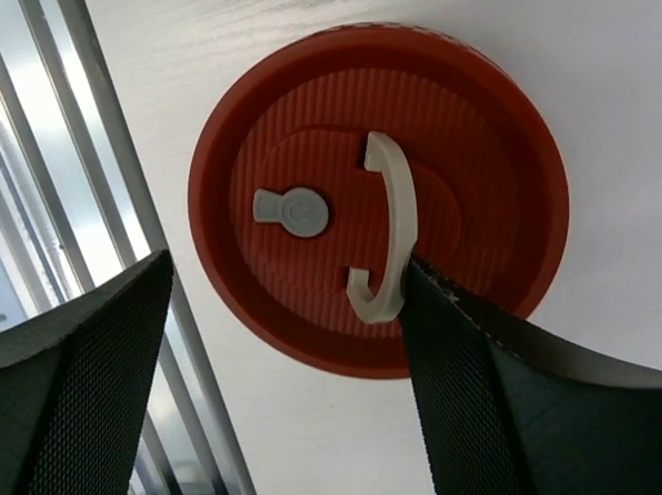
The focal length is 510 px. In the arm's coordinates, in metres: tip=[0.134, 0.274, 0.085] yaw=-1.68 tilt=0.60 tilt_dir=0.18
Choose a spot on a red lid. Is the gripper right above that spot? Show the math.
Red lid: pixel (290, 126)
Where the gripper would land: (289, 239)
Error right in the picture ≈ 0.000 m
Error up in the picture ≈ 0.036 m
Picture right, in the arm's axes = (cos(yaw), sin(yaw)) = (cos(-1.68), sin(-1.68)) = (-0.109, -0.994)
Picture up, in the arm's axes = (-sin(yaw), cos(yaw)) = (0.994, -0.109)
Move = error right · picture right + error up · picture up = 0.000 · (-0.109, -0.994) + 0.036 · (0.994, -0.109) = (0.036, -0.004) m
New position = tip + move = (0.134, 0.274) + (0.036, -0.004) = (0.170, 0.270) m
Length of the move = √(0.036² + (-0.004)²) = 0.036 m
Lined up (within 0.02 m)? 0.036 ≥ 0.02, so no
